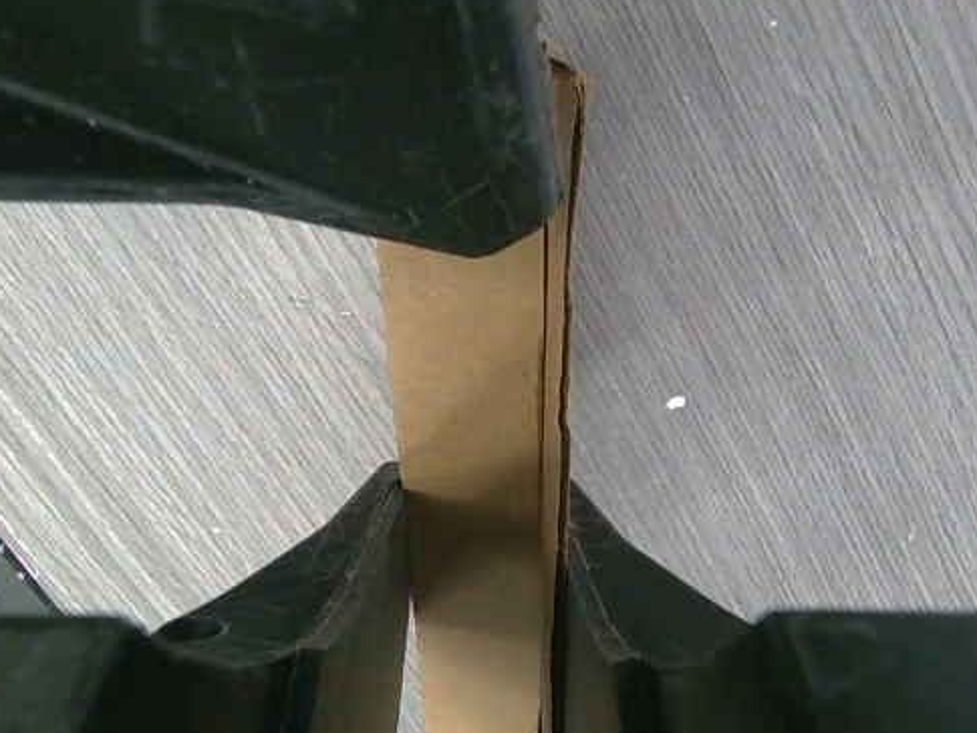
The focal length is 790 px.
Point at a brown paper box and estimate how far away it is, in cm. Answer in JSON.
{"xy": [478, 327], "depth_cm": 10.9}
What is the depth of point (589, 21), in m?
0.185
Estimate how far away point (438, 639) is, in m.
0.134
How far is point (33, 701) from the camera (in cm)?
3.2
